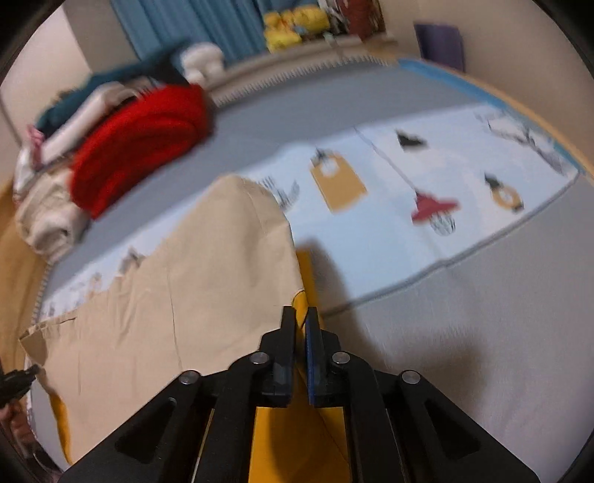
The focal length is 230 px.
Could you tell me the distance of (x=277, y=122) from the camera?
1.725 feet

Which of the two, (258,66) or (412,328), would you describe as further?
(258,66)

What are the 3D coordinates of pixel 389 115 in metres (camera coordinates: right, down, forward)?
(0.196, -0.293, 0.403)

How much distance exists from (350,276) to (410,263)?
6.4 cm

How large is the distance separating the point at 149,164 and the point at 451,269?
31.47 inches

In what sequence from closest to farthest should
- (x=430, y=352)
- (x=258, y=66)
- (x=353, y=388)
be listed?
1. (x=353, y=388)
2. (x=430, y=352)
3. (x=258, y=66)

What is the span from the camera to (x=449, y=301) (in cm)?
17.8

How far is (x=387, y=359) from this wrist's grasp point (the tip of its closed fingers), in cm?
10.2

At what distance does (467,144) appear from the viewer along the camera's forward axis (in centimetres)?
28.9

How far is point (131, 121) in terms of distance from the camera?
449 millimetres

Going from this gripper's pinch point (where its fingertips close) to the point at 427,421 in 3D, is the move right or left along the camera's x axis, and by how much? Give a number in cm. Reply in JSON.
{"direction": "right", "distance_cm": 3.5}

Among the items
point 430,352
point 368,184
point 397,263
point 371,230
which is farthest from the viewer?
point 368,184

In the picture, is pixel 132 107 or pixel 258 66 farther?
pixel 258 66

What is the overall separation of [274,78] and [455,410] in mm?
1207

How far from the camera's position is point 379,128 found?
0.377 m

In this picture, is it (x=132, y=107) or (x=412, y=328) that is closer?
(x=412, y=328)

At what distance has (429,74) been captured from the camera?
50.3cm

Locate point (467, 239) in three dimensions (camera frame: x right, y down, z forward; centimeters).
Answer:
(18.9, -1.3, 20.5)

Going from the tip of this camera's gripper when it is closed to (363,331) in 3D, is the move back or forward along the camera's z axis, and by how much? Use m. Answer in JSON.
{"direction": "forward", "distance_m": 0.062}

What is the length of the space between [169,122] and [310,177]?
49.8 cm

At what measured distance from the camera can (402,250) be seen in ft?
0.740

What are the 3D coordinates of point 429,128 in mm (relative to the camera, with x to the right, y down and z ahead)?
(253, -238, 342)

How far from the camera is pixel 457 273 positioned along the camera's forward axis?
19.0cm

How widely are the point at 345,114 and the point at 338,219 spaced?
13.05 inches

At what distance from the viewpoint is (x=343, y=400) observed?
0.064m

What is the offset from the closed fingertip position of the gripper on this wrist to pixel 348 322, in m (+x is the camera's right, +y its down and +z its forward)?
(0.045, 0.028, 0.071)

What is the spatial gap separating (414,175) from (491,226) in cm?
13.1
